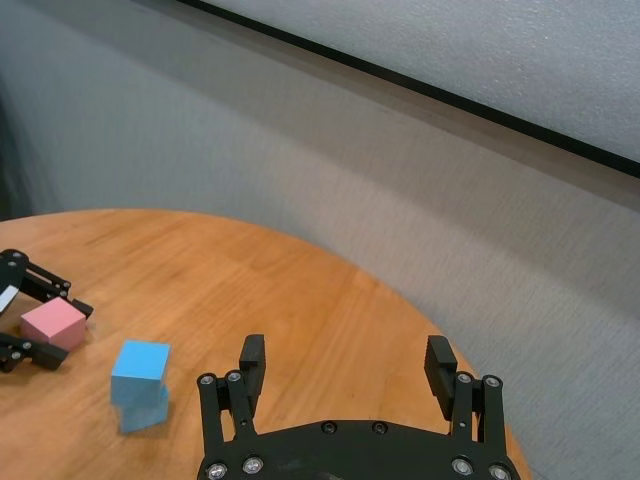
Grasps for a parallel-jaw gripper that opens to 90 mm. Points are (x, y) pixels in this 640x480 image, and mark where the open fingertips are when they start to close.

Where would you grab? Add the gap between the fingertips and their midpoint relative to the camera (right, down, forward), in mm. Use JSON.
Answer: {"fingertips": [[99, 386], [180, 392]], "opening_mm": 53, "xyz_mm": [-124, 102, 271]}

